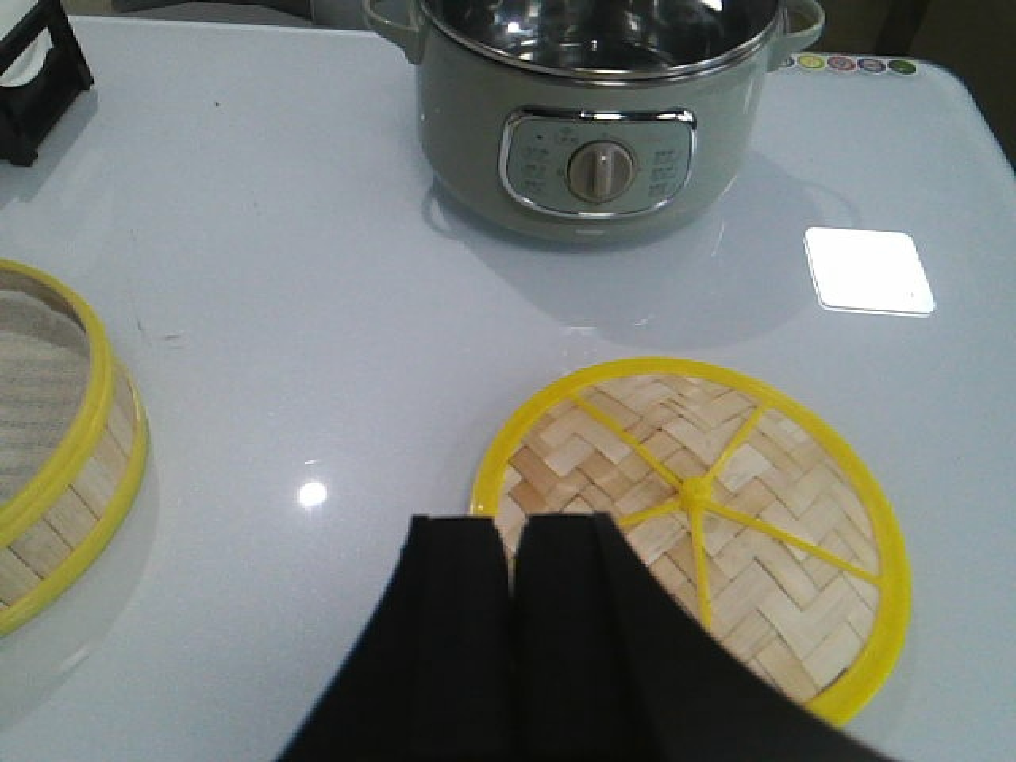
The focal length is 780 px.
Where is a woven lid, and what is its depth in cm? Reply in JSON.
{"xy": [753, 511], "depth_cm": 38.9}
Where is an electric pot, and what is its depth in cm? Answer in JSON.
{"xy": [583, 119], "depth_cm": 46.0}
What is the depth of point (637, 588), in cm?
9.7
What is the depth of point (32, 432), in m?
0.41
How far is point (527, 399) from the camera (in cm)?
47.7
